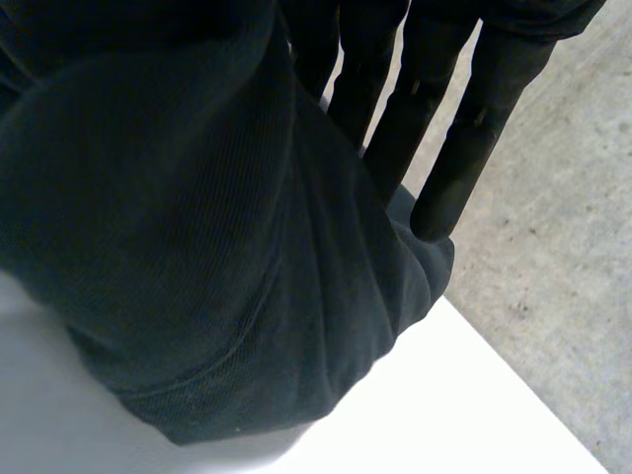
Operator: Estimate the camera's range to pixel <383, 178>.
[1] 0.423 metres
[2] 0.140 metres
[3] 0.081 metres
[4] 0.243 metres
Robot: 2
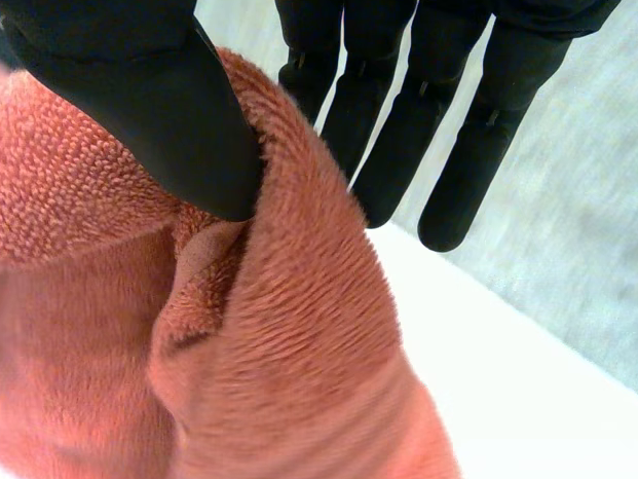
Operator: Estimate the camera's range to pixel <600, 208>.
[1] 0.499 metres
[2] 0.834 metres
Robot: 1
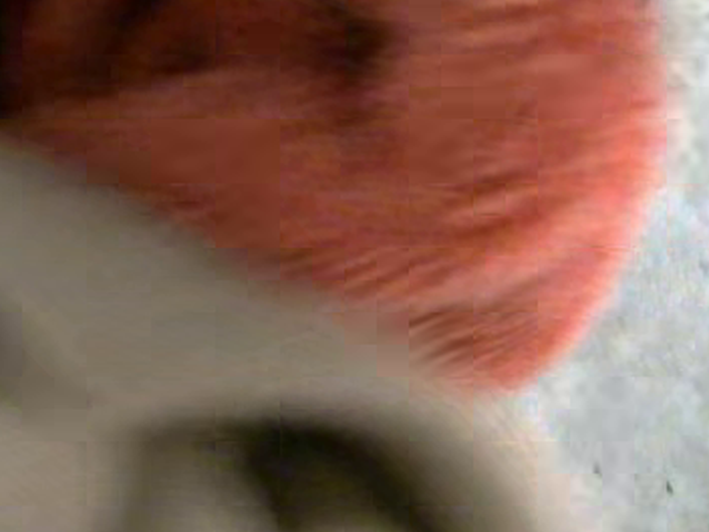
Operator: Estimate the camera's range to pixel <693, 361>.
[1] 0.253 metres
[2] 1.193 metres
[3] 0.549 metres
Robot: 3
